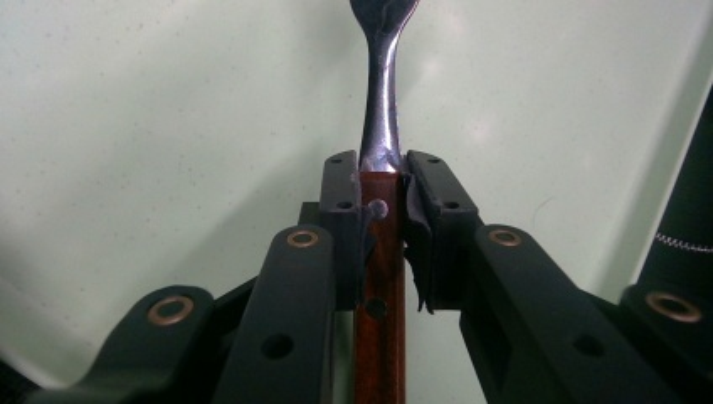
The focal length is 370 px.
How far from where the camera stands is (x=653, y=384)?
45 millimetres

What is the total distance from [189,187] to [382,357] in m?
0.07

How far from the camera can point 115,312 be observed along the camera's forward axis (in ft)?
0.32

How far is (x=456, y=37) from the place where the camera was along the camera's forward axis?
0.503 feet

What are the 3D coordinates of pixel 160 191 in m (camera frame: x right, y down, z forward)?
(-0.057, -0.003, 0.106)

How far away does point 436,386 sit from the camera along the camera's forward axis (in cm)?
12.2

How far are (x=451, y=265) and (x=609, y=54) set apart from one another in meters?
0.17

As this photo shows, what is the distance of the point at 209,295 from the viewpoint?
0.06m

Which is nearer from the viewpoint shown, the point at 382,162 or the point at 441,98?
the point at 382,162

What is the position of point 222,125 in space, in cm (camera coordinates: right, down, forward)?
(-4.2, -2.4, 11.6)

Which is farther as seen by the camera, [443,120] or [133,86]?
[443,120]

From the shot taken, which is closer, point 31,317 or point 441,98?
point 31,317

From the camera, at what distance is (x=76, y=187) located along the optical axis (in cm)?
10.0

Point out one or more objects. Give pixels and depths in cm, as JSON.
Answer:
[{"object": "handle", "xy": [382, 287], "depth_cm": 9.4}, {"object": "tray", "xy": [153, 127], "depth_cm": 10.9}]

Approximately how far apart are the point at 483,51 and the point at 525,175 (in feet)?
0.19

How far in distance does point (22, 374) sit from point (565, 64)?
8.83 inches

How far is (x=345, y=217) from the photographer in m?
0.08

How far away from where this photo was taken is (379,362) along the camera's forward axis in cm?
9.1
